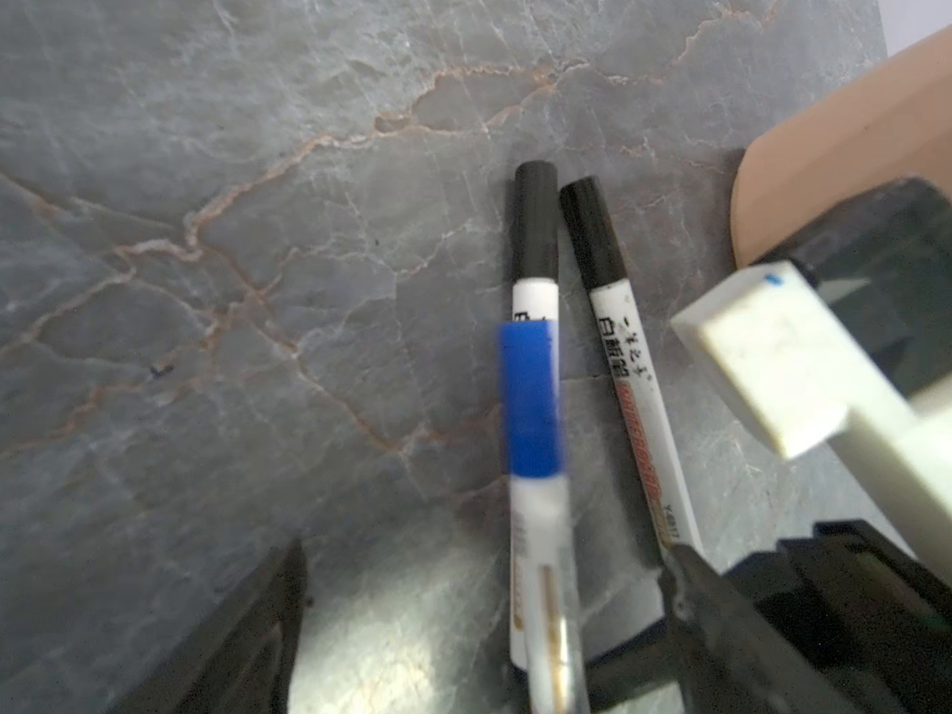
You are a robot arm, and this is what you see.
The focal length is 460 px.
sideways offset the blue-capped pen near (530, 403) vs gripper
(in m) 0.018 metres right
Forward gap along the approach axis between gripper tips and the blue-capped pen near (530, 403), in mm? 40 millimetres
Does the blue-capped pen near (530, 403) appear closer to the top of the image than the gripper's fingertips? yes
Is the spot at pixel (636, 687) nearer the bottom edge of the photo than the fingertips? yes
